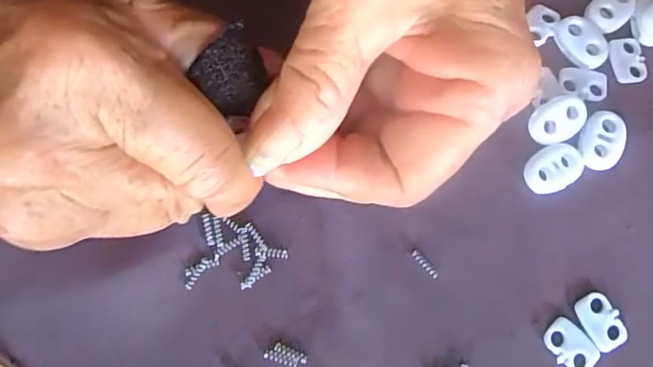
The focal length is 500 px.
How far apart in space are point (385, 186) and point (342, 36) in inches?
1.66

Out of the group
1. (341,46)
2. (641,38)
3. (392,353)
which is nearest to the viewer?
(341,46)

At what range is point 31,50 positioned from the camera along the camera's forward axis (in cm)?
10.3

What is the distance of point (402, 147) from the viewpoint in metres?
0.136

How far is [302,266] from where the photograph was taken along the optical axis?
0.176 meters

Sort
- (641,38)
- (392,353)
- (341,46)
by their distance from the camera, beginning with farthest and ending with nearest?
(641,38)
(392,353)
(341,46)

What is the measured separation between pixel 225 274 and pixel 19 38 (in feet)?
0.327

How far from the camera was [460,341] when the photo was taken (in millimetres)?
173

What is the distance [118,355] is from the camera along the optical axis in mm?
167

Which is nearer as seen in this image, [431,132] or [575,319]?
[431,132]

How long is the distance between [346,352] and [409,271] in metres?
0.035

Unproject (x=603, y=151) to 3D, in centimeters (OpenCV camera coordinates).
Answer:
(10.0, -1.2, 17.9)

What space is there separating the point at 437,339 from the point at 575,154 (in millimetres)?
83

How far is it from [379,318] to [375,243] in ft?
0.082

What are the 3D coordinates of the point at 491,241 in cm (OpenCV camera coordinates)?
(6.0, 2.1, 18.1)

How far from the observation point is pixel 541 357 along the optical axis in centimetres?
17.3

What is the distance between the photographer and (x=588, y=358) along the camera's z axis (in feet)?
0.560

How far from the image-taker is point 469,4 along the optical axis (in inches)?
4.86

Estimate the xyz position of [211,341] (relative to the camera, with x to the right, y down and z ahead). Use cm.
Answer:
(-3.8, 5.3, 17.2)

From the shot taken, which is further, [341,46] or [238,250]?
[238,250]

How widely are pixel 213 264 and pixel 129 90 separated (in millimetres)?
80

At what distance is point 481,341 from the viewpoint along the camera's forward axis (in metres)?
0.173
